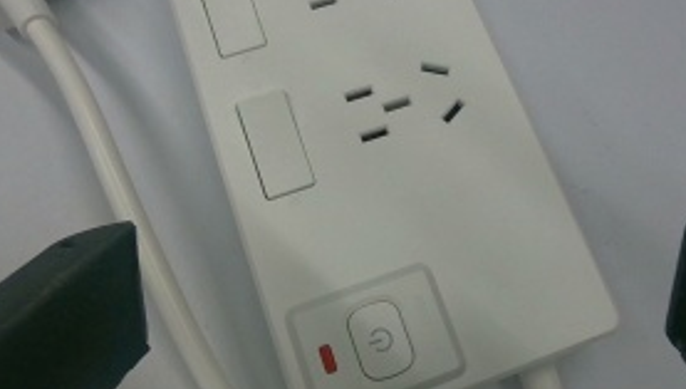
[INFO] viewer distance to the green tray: Green tray not visible
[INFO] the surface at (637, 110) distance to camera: 7 inches
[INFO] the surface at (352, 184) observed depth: 6 inches
